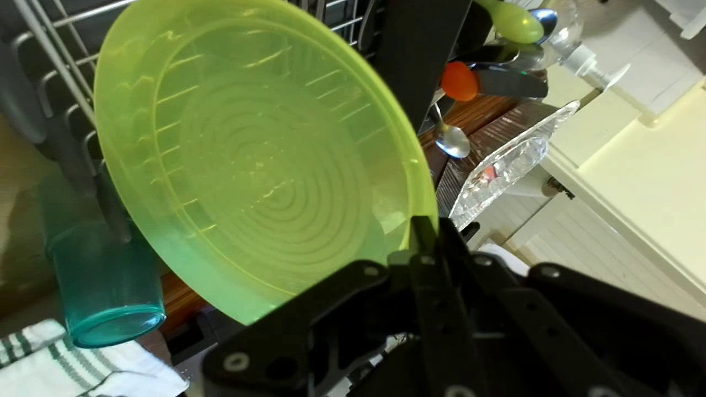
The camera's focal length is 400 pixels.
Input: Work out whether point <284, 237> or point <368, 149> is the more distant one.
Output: Point <284, 237>
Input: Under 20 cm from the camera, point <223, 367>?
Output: Yes
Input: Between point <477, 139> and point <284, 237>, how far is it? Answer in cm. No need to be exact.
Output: 49 cm
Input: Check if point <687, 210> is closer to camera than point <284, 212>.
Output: No
